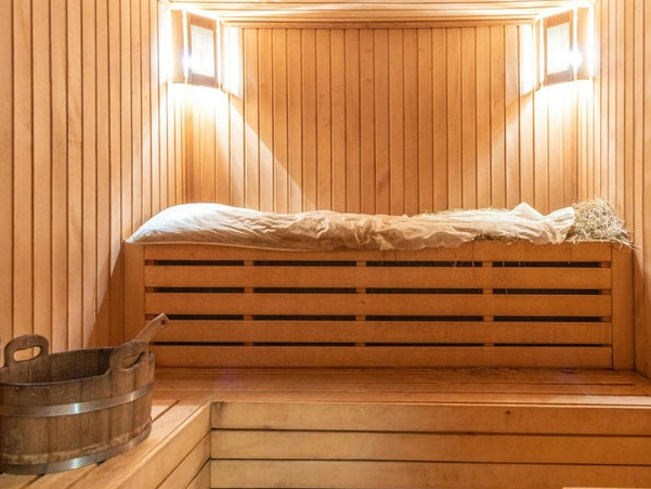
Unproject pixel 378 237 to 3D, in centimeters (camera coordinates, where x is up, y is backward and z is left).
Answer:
(3, -274, -28)

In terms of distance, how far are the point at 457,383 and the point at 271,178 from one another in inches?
85.7

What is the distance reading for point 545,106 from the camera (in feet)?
12.2

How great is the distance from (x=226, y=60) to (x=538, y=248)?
262cm

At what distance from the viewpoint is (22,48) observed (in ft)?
7.20

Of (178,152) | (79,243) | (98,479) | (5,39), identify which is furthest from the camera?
(178,152)

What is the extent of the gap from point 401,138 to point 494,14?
1.06 meters

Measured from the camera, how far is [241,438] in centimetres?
233

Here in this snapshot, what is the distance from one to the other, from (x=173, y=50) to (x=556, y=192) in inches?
109

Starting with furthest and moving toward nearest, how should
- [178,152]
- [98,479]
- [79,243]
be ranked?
[178,152] → [79,243] → [98,479]

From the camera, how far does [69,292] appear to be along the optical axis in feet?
8.33

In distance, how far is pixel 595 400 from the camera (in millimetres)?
2166

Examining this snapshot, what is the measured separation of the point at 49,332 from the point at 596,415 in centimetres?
225

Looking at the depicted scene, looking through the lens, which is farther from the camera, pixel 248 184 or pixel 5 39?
pixel 248 184

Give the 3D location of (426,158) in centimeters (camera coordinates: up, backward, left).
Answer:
(62, -390, -75)

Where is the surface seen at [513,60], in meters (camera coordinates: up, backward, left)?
(1.33, -3.78, -1.37)

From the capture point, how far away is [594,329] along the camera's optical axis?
2625mm

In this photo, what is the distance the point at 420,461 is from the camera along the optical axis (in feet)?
7.25

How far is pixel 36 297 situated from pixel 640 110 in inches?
111

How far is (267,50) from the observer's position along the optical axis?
4021 mm

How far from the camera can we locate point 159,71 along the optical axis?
11.5ft

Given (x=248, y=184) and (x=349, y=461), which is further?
(x=248, y=184)

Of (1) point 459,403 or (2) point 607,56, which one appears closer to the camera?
(1) point 459,403
